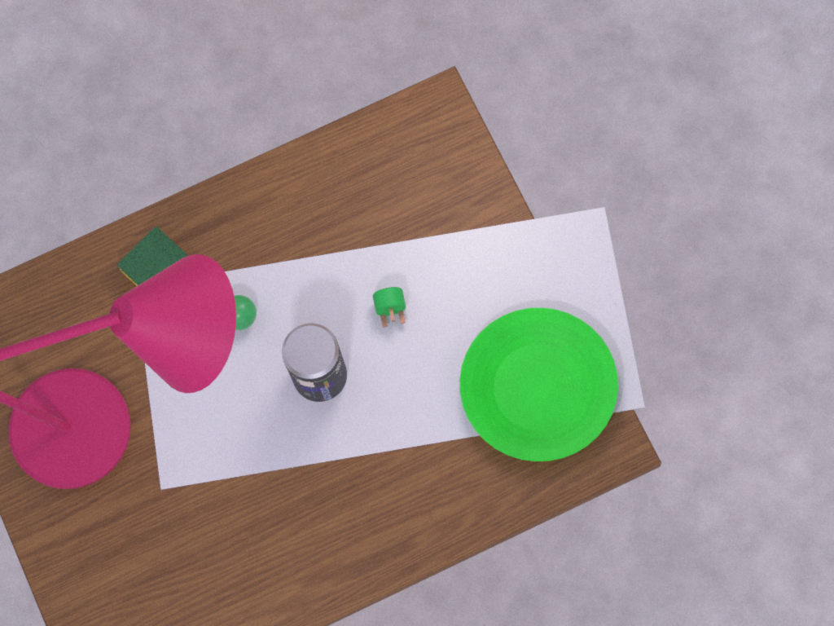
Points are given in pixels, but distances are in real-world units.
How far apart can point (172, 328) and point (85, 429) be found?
422mm

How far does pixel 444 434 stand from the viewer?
7.572 feet

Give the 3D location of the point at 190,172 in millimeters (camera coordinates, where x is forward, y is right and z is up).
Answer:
(3087, -361, 224)

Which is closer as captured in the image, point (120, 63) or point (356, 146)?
point (356, 146)

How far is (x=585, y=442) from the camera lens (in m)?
2.275

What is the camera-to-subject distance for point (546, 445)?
2.285 meters

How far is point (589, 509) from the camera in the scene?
114.43 inches

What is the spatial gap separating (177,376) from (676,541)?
3.750 feet

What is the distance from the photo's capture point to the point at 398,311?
7.676 ft

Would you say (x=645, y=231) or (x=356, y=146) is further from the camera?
(x=645, y=231)

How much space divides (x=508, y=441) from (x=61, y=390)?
541 millimetres

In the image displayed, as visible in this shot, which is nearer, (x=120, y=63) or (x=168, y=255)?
(x=168, y=255)

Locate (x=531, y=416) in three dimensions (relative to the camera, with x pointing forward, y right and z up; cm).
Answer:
(230.5, 13.6, -12.3)

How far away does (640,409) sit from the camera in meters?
2.945

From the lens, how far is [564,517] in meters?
2.905

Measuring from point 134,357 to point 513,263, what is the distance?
47.5 cm

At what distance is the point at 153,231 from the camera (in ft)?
7.769
